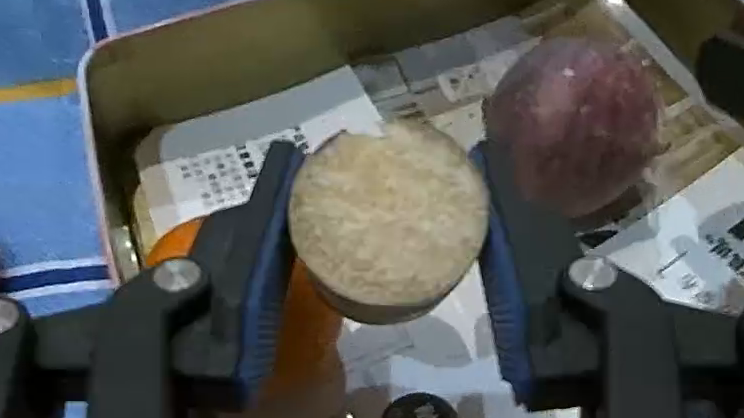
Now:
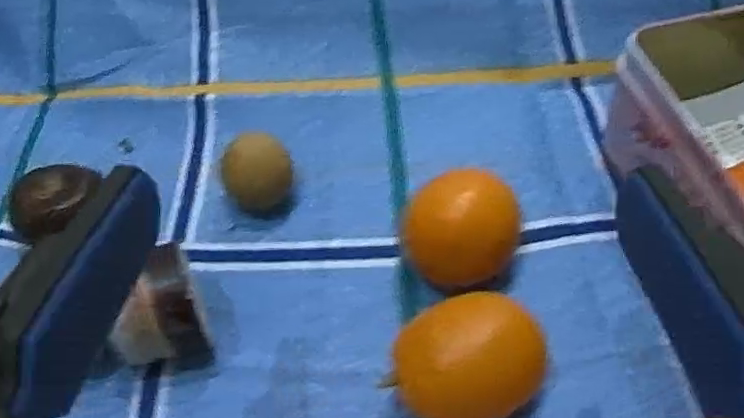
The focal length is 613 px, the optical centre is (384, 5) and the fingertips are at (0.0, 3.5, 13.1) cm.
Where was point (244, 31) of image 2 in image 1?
out of view
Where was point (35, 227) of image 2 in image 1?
out of view
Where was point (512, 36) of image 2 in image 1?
[48, 44]
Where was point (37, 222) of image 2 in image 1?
out of view
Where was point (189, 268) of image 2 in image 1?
out of view
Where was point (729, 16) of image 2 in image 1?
out of view
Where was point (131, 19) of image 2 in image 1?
out of view
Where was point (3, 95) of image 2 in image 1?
out of view
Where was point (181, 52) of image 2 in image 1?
out of view
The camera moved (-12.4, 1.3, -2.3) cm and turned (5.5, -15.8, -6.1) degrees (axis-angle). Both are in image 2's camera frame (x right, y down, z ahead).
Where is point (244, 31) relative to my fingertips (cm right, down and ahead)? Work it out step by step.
In image 1: out of view, so can't triangulate
Depth ≈ 26.4 cm
Right of the camera = (x − centre x) × depth ÷ focal length = (244 − 384) × 26.4 ÷ 613 = -6.0 cm
Down from the camera = (y − centre y) × depth ÷ focal length = (31 − 5) × 26.4 ÷ 613 = 1.1 cm
From the fingertips = (right, down, depth) − fingertips = (-6.0, 1.1, 26.4) − (0.0, 3.5, 13.1) = (-6.0, -2.4, 13.3) cm
Would the fingertips close on that exact spot? no
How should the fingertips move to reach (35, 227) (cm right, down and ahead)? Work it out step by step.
In image 1: out of view, so can't triangulate
Depth ≈ 17.2 cm
Right of the camera ≈ -11.7 cm
Down from the camera ≈ 7.5 cm
From the fingertips = (right, down, depth) − fingertips = (-11.7, 7.5, 17.2) − (0.0, 3.5, 13.1) = (-11.7, 4.0, 4.1) cm
Would the fingertips close on that exact spot? no
